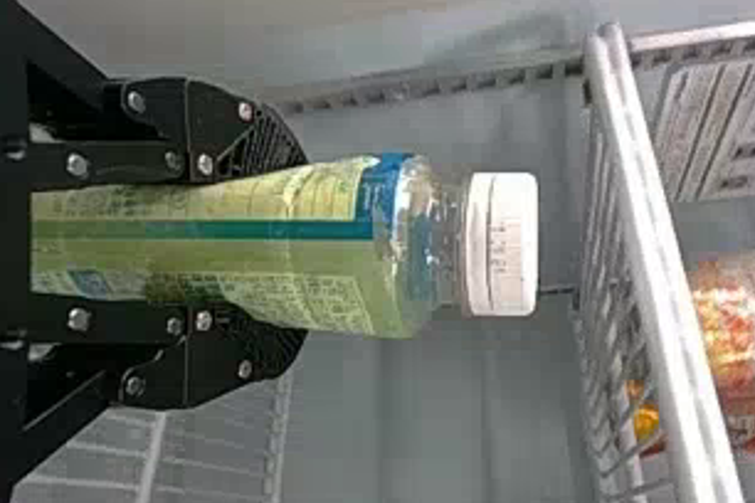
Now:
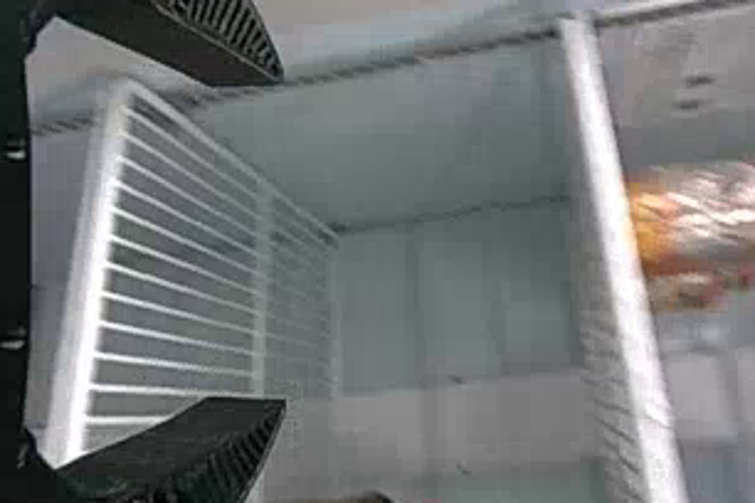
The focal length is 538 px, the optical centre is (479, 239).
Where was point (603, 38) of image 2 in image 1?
[640, 82]
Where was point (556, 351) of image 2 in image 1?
[559, 492]
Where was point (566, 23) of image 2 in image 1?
[596, 42]
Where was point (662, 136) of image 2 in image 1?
[696, 223]
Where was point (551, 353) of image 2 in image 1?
[552, 495]
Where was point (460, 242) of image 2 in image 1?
[443, 344]
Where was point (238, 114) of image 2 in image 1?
hidden
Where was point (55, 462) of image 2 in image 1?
out of view
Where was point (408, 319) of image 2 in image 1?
[373, 439]
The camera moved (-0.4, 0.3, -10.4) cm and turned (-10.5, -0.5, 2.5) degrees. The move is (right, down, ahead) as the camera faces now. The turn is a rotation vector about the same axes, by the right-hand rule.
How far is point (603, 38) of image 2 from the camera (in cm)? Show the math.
Same point in image 1: (640, 82)
Lens distortion: small
With the camera's turn undone = (640, 82) rotated by (10.5, 0.5, -2.5) degrees = (648, -41)
Parallax in y = -41 − 38 = -79 px
Pixels from centre = -41 − 239 = -280 px
Depth = (focal length × move down − pixels from centre × move ahead) ÷ parallax = (538 × 0.3 − (-280) × (-10.4)) ÷ (-79) = (161.4 − 2912) ÷ (-79) = -2750.6 ÷ (-79) = 34.8 cm
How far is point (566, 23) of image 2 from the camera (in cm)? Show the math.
Same point in image 1: (596, 42)
Lens distortion: small
With the camera's turn undone = (596, 42) rotated by (10.5, 0.5, -2.5) degrees = (600, -86)
Parallax in y = -86 − 23 = -109 px
Pixels from centre = -86 − 239 = -325 px
Depth = (focal length × move down − pixels from centre × move ahead) ÷ parallax = (538 × 0.3 − (-325) × (-10.4)) ÷ (-109) = (161.4 − 3380) ÷ (-109) = -3218.6 ÷ (-109) = 29.5 cm
